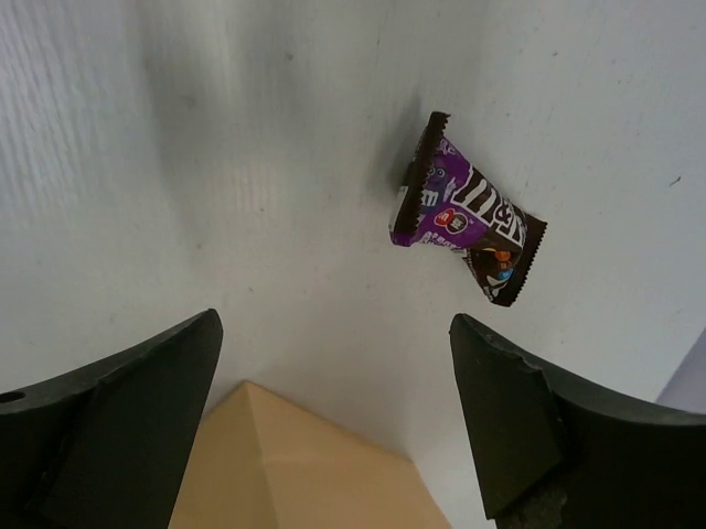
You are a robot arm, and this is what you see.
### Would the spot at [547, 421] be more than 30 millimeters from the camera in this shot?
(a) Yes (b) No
a

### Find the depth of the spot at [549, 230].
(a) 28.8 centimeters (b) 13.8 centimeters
a

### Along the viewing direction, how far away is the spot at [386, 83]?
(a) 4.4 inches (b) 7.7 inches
b

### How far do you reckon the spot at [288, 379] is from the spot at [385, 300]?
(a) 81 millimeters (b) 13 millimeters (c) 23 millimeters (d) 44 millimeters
a

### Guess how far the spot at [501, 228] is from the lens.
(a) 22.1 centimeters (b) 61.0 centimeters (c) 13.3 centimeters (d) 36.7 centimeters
a

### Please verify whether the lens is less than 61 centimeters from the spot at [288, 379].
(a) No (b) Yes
b

